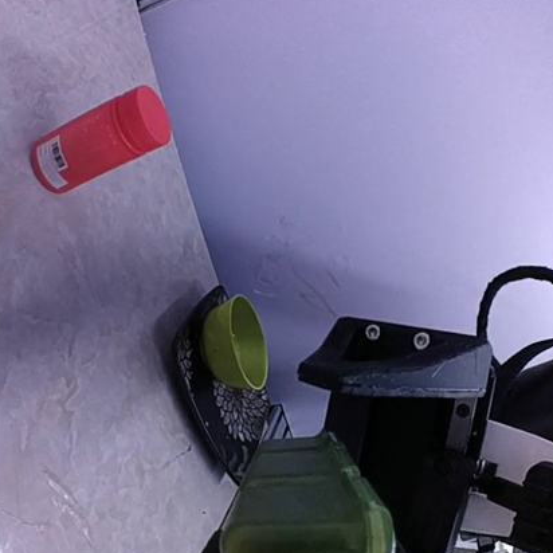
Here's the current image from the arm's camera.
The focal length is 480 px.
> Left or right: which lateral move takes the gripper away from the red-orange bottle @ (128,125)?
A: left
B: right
B: right
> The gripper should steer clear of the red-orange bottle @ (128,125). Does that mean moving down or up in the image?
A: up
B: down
B: down
